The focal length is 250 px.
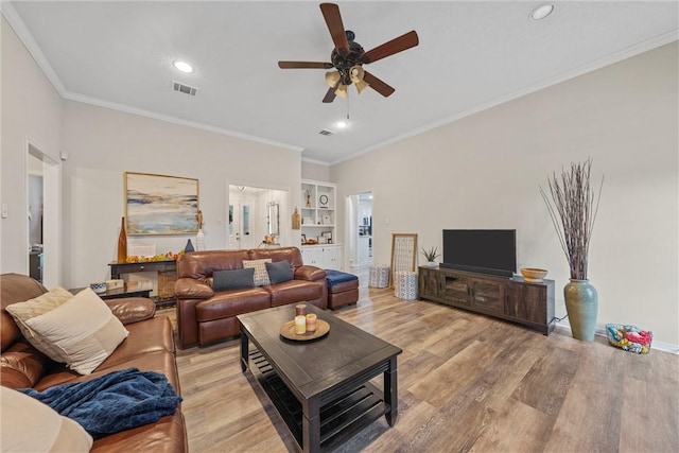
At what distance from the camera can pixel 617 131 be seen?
2.68 meters

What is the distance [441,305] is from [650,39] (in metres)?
3.67

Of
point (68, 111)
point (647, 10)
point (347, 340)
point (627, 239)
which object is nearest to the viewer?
point (347, 340)

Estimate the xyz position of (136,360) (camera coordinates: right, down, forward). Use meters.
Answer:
(-1.21, 0.80, 1.48)

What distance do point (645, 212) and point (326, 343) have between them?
3.47 m

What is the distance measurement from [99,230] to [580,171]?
640 cm

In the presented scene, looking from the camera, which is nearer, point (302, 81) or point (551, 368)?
point (551, 368)

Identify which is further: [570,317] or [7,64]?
[570,317]

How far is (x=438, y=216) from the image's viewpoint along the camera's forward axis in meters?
4.34

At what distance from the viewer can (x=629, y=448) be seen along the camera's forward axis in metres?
1.38

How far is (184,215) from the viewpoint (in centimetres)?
421

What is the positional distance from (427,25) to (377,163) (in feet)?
10.9

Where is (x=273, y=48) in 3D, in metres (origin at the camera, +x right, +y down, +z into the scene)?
(-0.67, -1.81, 2.50)

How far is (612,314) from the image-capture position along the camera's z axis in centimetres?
271

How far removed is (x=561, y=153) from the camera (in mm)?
3033

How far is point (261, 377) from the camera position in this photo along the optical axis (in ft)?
6.11

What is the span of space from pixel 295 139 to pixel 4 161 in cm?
378

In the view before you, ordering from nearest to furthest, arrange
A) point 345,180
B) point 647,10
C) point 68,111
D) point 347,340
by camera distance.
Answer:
point 347,340, point 647,10, point 68,111, point 345,180

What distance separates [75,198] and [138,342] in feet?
10.4

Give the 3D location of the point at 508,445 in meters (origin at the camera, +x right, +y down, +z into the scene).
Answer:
(0.96, 1.25, 1.41)

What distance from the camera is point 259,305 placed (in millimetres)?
2824

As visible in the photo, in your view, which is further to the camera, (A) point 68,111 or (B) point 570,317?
(A) point 68,111

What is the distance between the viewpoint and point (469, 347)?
2.50 meters
